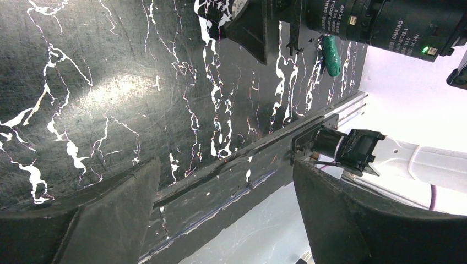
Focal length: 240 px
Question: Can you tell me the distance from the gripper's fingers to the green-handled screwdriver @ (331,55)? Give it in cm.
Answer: about 40.6 cm

